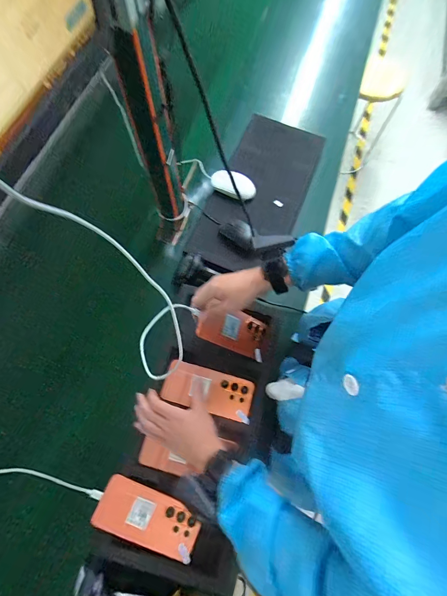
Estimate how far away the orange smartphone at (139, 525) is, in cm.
49.5
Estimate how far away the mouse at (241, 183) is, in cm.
75.0
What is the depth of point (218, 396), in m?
0.57
